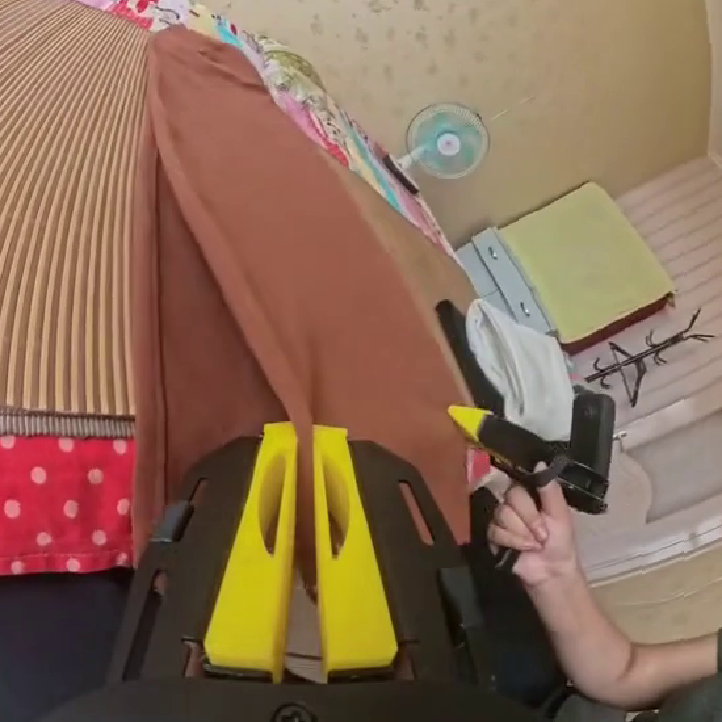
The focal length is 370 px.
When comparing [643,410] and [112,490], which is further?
[643,410]

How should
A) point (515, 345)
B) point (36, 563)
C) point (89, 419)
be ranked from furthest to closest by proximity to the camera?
point (515, 345) > point (89, 419) > point (36, 563)

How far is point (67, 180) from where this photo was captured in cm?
27.5

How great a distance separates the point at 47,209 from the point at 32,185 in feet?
0.123

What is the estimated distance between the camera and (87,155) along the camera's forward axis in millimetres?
311

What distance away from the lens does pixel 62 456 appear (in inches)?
6.85

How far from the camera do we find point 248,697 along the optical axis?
1.52 inches

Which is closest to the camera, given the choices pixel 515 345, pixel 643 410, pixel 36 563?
pixel 36 563

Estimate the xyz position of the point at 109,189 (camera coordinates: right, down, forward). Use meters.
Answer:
(-0.253, -0.194, 0.316)

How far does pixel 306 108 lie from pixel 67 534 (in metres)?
1.632

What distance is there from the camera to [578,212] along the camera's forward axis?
9.336 feet

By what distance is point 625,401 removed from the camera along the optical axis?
8.821ft

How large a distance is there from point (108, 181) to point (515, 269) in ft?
10.279

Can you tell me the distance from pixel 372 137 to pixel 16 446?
2497mm

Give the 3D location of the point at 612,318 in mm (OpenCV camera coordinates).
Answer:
(1990, -412, 2615)

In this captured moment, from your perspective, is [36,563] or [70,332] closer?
[36,563]

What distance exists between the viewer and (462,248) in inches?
127.63

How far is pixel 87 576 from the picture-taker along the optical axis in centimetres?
16.2

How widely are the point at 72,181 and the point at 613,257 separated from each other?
3406mm

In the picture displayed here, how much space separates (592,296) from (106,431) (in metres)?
3.283

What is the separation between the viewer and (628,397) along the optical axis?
2.679 m

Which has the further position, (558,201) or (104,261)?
(558,201)

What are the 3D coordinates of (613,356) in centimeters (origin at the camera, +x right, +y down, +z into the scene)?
(212.5, -12.5, 276.6)
